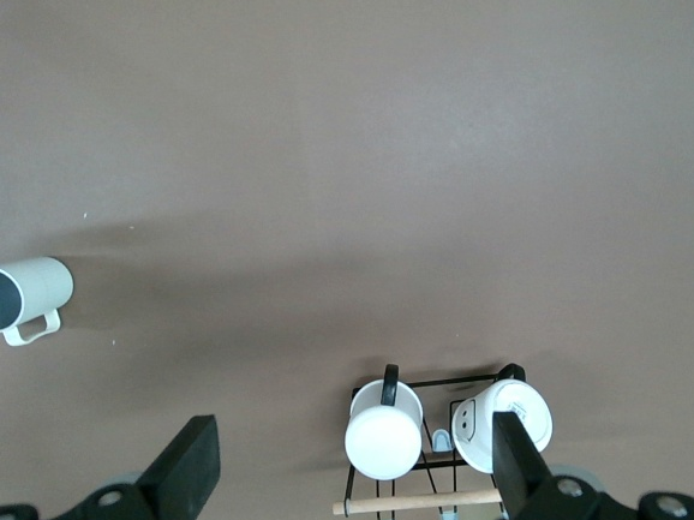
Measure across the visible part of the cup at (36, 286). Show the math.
Actual size ≈ 11.2 cm
Opposite edges: (36, 258), (36, 339)
Size in pixels = 339 − 258 = 81 px
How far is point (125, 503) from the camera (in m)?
0.102
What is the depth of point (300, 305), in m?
0.646
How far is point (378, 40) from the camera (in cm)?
59.7
